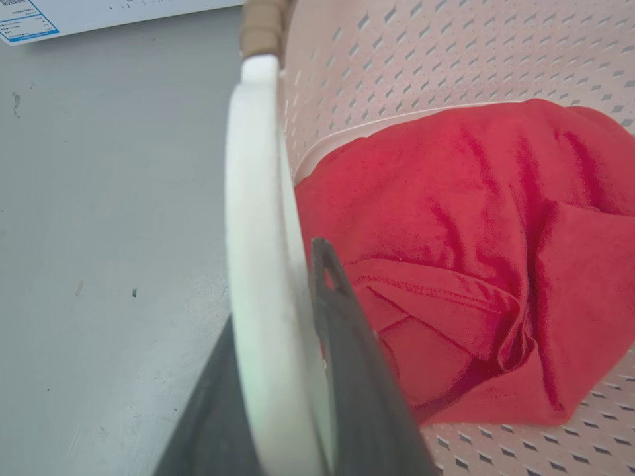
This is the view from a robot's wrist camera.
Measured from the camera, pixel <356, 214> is 8.9 inches away.
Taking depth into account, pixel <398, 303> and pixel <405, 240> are 1.7 inches apart.
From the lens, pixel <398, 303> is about 7.7 inches away.
